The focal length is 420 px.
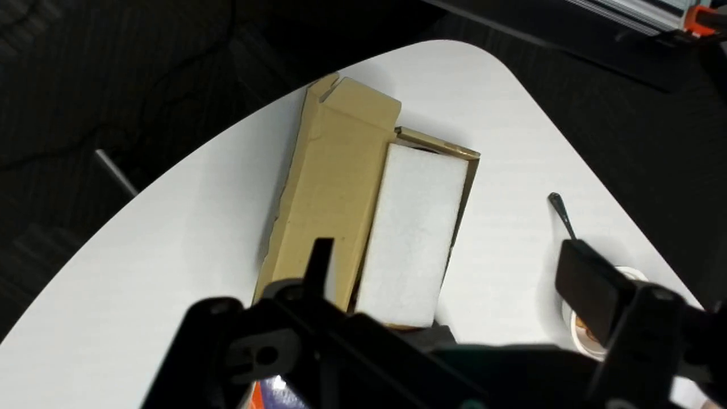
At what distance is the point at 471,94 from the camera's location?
591 mm

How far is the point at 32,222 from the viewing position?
1172 mm

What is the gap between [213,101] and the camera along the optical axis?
122.9 cm

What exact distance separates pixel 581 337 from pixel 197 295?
57.4 centimetres

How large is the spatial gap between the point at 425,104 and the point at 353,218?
0.194 m

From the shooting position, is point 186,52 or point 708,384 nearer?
point 708,384

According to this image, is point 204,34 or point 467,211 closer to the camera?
point 467,211

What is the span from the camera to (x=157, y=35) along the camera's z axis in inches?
46.48

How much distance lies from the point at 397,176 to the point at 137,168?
0.991 m

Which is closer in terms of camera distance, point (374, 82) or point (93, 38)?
point (374, 82)

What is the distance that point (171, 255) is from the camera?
0.546 metres

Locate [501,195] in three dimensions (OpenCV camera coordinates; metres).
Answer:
(0.202, -0.017, 0.625)

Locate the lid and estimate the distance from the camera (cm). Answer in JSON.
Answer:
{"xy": [338, 181], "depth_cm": 49.4}

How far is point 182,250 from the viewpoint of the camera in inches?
21.61

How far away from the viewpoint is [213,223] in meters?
0.553

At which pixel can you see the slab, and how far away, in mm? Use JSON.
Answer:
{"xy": [417, 232], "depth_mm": 541}

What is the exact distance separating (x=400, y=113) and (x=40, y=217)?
1.173 meters

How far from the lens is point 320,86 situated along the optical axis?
1.484 ft

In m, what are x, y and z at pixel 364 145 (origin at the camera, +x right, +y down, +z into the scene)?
(-0.002, -0.073, 0.505)
